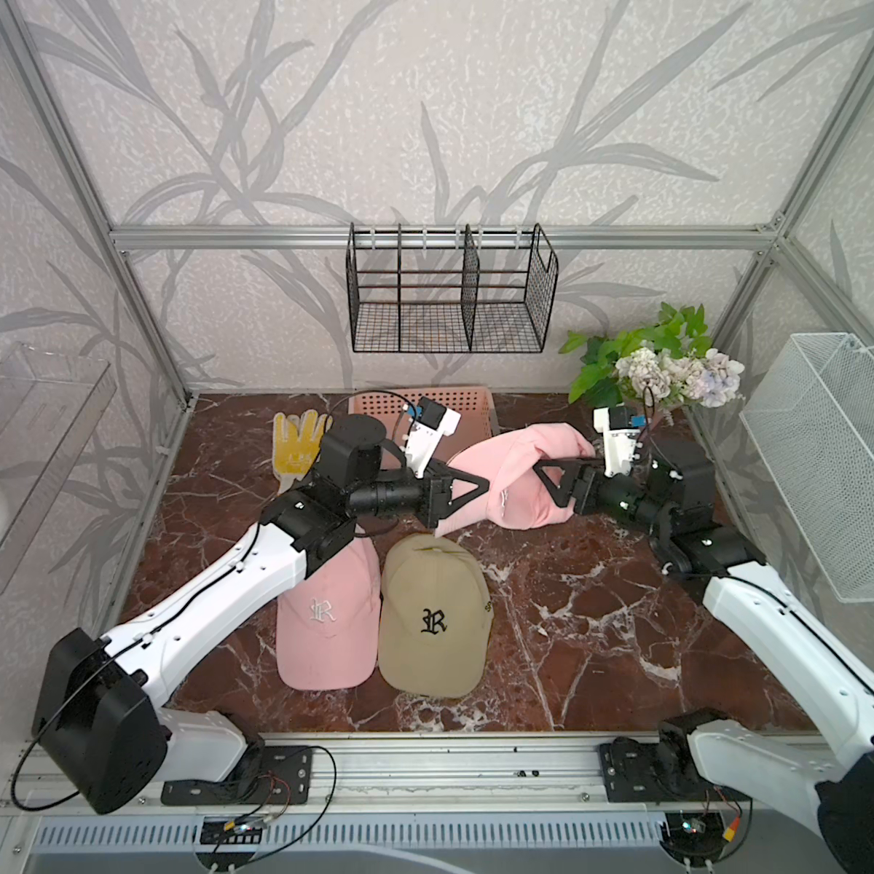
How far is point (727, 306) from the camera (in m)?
1.095
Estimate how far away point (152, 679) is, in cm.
41.6
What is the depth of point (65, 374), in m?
0.891
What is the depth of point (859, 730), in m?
0.415
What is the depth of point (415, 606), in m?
0.852
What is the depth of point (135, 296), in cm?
103.3
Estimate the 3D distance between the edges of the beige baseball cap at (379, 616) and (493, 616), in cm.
18.7
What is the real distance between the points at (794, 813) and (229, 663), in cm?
74.4
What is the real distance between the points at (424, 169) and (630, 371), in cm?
47.6
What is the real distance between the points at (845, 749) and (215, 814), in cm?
73.0
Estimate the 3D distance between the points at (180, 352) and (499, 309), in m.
0.695
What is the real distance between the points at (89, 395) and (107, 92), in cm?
46.2
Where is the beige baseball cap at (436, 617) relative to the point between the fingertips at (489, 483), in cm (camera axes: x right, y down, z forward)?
-6.1, 21.9, 14.2
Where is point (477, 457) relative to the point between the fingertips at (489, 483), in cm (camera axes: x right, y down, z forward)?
-1.5, -3.5, -0.3
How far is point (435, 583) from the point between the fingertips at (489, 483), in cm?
23.1
